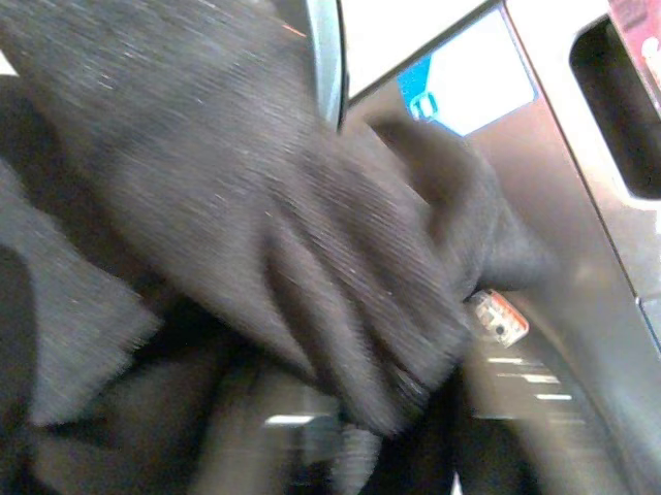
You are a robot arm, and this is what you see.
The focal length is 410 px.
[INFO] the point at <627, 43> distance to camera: 204 mm.
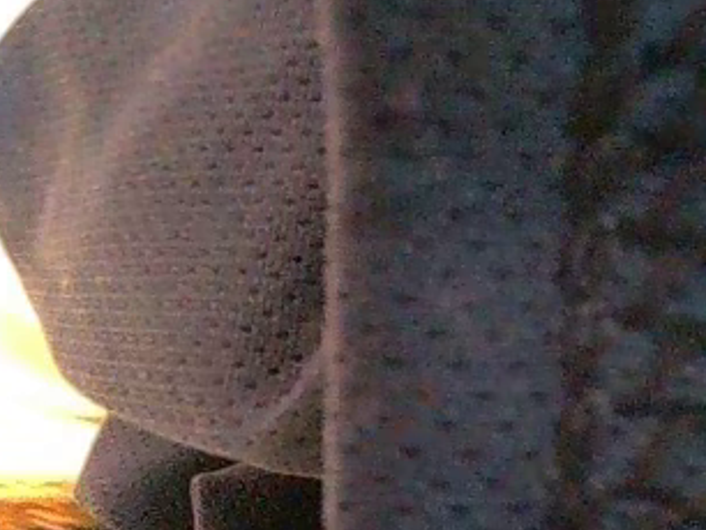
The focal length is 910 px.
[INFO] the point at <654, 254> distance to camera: 58 mm.
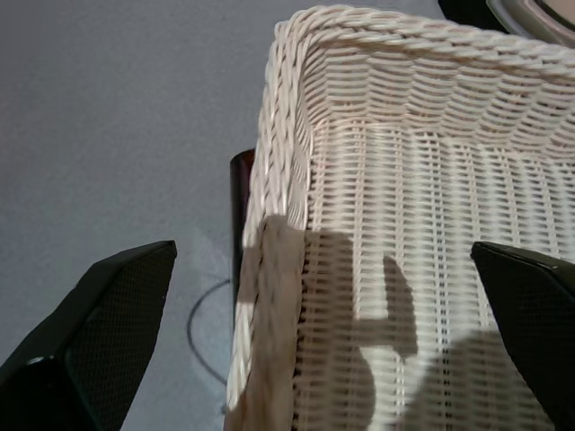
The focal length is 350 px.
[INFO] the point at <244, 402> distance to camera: 142 mm.
